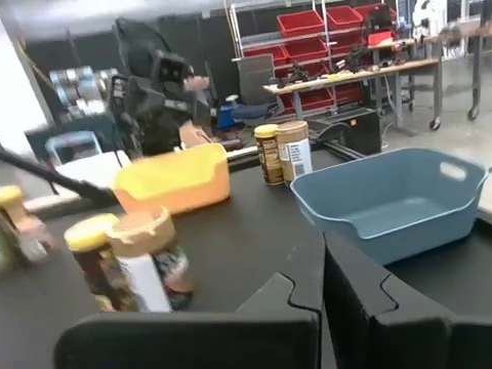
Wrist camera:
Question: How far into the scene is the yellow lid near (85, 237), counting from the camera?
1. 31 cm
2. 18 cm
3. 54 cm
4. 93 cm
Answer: 1

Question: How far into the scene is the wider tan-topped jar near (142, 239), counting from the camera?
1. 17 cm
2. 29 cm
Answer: 2

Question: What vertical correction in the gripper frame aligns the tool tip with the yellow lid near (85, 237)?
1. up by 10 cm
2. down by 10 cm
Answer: 2

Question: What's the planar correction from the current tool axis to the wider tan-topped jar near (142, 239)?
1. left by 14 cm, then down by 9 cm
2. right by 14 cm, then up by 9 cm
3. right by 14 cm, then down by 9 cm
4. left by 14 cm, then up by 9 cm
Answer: 1

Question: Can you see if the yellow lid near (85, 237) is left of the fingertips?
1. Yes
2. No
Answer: 1

